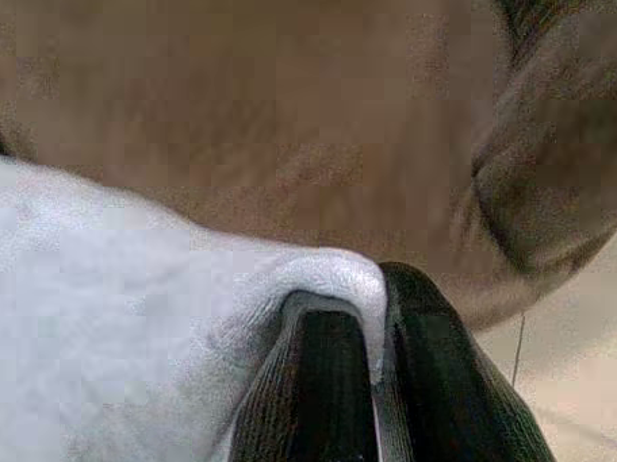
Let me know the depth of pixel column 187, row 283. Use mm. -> 105mm
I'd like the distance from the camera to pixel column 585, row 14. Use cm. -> 37.0cm
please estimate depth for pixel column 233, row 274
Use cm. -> 9.4cm
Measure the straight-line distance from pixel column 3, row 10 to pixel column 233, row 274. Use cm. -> 43.5cm
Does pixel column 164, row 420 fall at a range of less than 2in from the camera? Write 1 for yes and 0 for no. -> 0
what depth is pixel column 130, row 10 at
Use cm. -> 43.1cm
